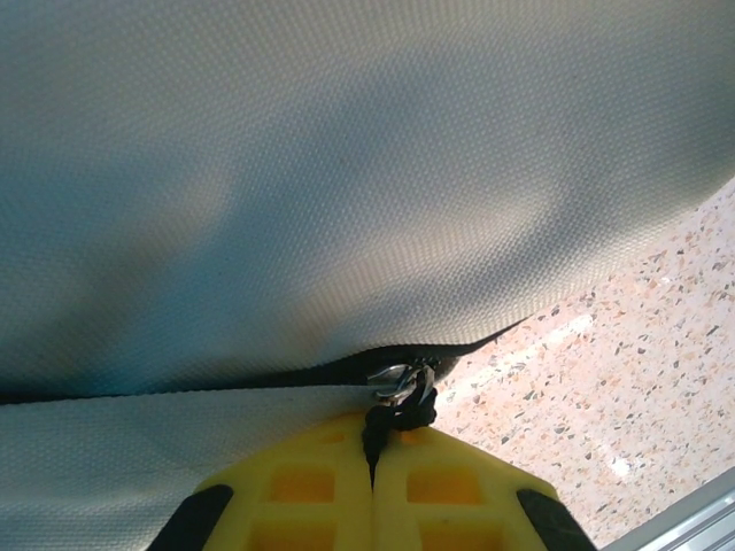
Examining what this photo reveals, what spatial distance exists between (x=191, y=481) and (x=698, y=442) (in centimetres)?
21.0

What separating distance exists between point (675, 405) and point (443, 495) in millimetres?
152

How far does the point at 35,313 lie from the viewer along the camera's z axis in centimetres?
6.4

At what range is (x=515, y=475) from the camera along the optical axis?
0.066 metres

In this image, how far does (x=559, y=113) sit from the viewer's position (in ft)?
0.241

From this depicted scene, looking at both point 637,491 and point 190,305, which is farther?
point 637,491

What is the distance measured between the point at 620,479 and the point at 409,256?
0.168 m

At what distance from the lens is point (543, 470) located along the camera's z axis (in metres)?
0.161

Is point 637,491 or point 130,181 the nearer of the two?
point 130,181

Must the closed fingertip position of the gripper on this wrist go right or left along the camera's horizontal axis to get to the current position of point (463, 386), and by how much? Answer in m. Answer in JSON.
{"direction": "right", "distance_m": 0.027}

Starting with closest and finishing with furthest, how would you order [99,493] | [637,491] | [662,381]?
[99,493], [662,381], [637,491]

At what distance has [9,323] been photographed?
63 mm

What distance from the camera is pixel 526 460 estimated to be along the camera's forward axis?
15.5 centimetres

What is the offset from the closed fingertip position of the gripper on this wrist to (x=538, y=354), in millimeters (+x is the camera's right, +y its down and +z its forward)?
(50, -10, 42)

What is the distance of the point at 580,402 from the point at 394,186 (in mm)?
121

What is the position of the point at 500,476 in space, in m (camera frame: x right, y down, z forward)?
(0.019, 0.030, 0.065)

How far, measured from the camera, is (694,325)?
0.156 m

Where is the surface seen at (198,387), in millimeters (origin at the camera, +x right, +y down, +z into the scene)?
(-28, 19, 74)

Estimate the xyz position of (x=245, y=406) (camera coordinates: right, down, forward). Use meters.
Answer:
(-0.021, 0.022, 0.075)

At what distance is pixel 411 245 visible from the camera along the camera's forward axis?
74 millimetres

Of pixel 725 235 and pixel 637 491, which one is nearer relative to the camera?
pixel 725 235

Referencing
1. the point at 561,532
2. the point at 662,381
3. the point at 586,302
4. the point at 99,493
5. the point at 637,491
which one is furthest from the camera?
the point at 637,491

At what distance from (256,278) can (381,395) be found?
33 mm

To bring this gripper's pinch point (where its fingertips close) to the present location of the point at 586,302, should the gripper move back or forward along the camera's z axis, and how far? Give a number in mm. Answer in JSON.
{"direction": "forward", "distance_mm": 40}

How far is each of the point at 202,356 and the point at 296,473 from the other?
0.93 inches

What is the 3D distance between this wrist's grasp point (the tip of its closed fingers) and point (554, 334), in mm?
71

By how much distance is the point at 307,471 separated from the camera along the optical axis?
0.227ft
